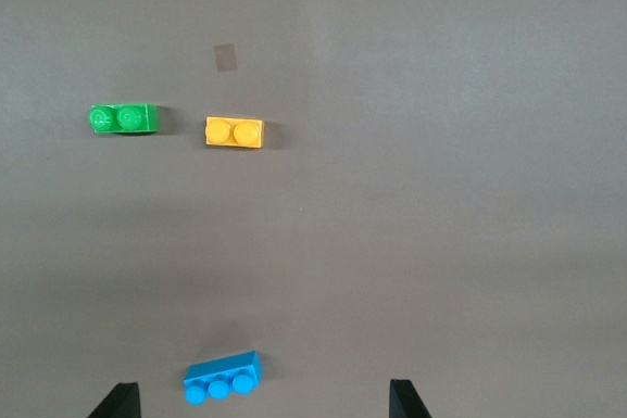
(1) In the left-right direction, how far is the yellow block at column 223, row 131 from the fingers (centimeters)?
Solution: Left: 6.8cm
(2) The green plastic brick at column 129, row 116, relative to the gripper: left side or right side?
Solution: Left
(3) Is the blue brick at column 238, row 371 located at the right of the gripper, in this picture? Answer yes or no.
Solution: No
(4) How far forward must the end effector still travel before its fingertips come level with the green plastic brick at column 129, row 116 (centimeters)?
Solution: 30.5cm
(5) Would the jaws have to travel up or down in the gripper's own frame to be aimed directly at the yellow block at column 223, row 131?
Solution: Up
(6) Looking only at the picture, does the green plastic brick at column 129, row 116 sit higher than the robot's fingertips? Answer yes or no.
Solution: Yes
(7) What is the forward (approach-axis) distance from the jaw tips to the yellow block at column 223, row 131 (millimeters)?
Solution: 317mm
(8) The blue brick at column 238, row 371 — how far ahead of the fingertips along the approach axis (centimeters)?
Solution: 36.9cm
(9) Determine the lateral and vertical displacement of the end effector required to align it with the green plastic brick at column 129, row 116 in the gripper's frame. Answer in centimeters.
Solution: Left: 16.8cm and up: 15.9cm
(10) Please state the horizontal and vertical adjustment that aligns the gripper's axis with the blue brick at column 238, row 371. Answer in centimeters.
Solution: Left: 6.2cm and down: 15.6cm
